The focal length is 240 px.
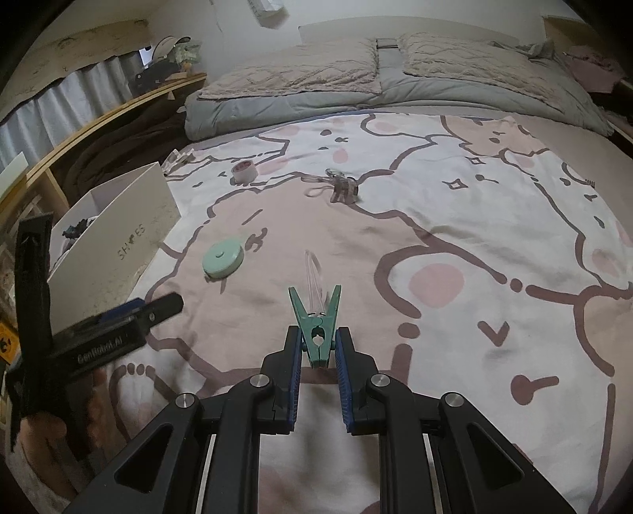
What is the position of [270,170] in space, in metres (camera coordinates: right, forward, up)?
(-0.086, 0.404, 0.182)

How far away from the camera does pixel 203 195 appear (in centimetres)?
40.7

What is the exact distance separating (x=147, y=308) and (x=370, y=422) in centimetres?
16.4

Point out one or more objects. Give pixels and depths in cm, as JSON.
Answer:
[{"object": "green clothespin", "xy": [316, 324], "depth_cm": 12.4}, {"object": "grey duvet", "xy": [395, 79], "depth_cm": 61.2}]

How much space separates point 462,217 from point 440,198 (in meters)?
0.042

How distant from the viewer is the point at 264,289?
0.209 metres

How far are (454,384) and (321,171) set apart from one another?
327 mm

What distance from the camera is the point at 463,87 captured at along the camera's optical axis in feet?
1.786

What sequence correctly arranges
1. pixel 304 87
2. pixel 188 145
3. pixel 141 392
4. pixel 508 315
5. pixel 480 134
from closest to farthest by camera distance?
1. pixel 508 315
2. pixel 141 392
3. pixel 480 134
4. pixel 304 87
5. pixel 188 145

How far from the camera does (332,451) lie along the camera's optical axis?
11.1cm

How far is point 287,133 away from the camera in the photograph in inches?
19.52

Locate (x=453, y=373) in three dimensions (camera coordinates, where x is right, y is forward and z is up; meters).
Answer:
(0.084, 0.125, -0.063)

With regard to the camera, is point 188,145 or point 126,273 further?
point 188,145

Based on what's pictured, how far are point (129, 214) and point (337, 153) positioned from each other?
345mm

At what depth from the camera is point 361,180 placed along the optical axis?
1.005 ft

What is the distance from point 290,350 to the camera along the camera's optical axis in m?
0.100

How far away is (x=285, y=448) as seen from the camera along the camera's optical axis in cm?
11.6
